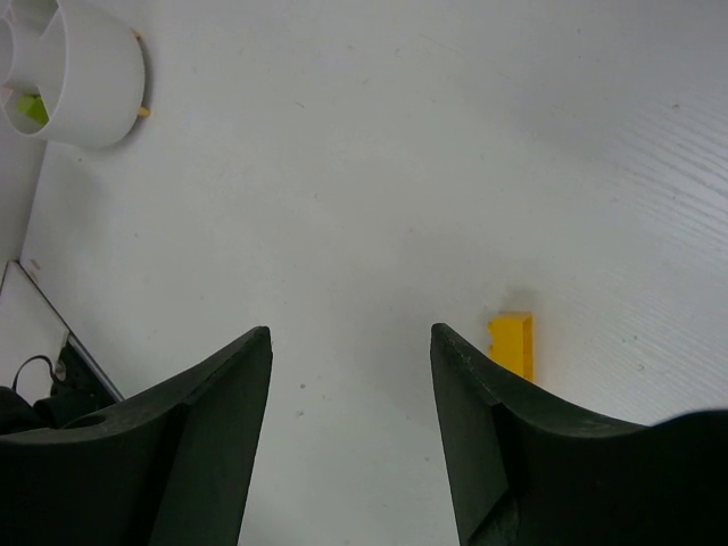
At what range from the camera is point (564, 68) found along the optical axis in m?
0.284

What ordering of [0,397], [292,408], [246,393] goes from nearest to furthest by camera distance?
[246,393] < [292,408] < [0,397]

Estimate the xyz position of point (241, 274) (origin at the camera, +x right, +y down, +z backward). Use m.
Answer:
(-0.123, -0.002, -0.443)

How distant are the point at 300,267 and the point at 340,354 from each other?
0.278 ft

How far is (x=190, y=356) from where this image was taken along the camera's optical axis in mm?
492

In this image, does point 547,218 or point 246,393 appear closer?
point 246,393

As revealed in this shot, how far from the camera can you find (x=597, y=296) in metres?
0.284

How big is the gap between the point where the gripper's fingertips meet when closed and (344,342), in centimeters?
24.0

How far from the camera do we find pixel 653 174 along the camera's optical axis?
264 mm

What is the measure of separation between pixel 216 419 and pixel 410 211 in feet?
0.889

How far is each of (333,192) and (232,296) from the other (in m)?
0.157

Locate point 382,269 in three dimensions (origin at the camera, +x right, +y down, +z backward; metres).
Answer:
(0.013, -0.006, -0.362)

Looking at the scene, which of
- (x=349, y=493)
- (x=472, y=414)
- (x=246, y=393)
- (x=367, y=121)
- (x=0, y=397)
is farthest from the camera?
(x=0, y=397)

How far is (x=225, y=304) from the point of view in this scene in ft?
1.502

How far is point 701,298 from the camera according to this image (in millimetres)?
256

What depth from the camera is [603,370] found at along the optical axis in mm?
285

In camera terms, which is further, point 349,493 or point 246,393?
point 349,493

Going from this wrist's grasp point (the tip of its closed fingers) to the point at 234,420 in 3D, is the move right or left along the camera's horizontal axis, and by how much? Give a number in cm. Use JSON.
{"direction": "left", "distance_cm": 2.6}

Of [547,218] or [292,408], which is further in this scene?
[292,408]

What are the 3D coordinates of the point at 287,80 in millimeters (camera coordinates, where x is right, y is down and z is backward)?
(-70, -174, -398)

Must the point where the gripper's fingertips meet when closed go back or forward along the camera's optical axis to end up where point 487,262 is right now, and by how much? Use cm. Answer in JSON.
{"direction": "forward", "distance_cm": 16.9}

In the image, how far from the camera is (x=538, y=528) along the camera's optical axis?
63mm

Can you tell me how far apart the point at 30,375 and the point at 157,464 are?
0.797m

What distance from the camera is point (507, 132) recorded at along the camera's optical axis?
30.5 centimetres

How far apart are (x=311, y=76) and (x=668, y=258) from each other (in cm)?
30.2

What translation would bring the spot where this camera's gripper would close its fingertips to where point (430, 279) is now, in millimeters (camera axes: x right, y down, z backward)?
(54, -17, -192)

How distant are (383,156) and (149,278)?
32.8 centimetres
